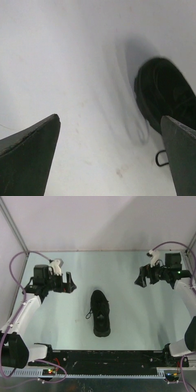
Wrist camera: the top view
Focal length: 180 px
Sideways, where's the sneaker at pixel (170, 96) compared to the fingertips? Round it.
Right by 10 centimeters.
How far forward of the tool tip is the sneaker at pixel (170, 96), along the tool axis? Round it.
11 centimeters.
